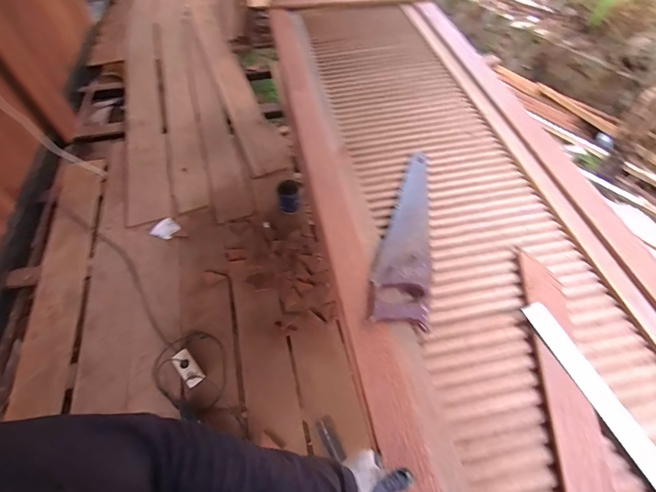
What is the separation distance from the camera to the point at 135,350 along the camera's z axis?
144.0 centimetres

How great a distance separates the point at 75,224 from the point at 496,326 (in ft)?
6.393

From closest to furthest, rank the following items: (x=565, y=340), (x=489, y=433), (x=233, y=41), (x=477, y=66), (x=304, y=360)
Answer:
(x=489, y=433), (x=565, y=340), (x=477, y=66), (x=304, y=360), (x=233, y=41)

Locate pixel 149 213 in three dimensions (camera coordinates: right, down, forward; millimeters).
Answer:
(-880, -163, 1822)

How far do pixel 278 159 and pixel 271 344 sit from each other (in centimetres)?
101.9

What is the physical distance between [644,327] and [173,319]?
1467 millimetres

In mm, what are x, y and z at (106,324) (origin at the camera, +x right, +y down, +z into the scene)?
(-893, 318, 1501)

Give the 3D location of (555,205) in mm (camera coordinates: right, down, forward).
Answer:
(488, -89, 793)

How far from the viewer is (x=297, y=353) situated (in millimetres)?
1462

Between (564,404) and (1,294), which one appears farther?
(1,294)

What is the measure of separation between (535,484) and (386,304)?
31.6 centimetres

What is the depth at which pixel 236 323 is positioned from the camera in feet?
4.882

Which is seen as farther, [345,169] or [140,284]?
[140,284]

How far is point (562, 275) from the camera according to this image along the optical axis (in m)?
0.697

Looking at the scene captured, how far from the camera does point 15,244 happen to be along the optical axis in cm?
171.8

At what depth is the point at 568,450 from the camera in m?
0.525

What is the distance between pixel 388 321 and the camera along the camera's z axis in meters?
0.622

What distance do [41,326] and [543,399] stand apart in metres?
1.731

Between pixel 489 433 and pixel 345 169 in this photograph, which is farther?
pixel 345 169

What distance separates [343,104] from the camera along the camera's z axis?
3.364 feet

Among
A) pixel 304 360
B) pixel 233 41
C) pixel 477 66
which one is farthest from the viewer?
pixel 233 41

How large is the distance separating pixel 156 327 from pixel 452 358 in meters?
1.266

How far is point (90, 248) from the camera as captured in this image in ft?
5.669
